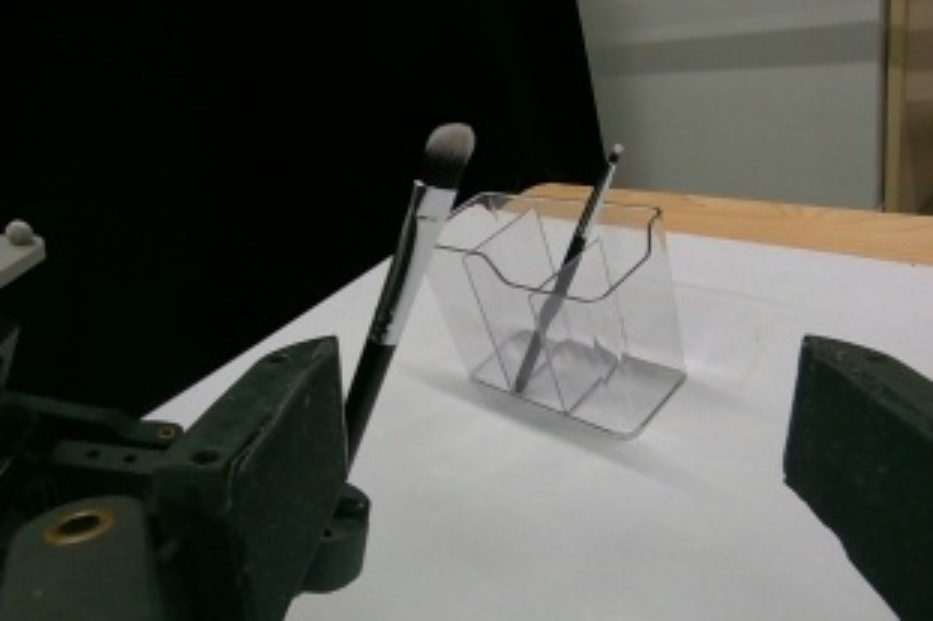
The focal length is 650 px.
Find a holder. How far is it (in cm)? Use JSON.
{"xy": [610, 373], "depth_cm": 30.8}
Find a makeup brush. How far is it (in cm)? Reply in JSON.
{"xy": [451, 145], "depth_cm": 13.5}
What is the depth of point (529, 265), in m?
0.363
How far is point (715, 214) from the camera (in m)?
0.534
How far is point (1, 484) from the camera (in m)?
0.170
